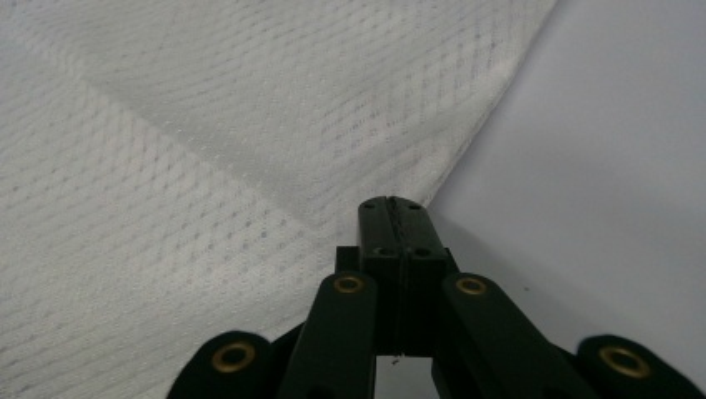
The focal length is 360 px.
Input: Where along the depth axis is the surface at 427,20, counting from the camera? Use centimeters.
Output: About 16.1 cm
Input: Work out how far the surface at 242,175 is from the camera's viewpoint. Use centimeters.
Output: About 13.7 cm
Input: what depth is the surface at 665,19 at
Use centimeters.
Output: About 14.5 cm
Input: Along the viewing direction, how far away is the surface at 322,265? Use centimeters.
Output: About 10.9 cm
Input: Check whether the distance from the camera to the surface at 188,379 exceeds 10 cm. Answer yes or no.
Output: No
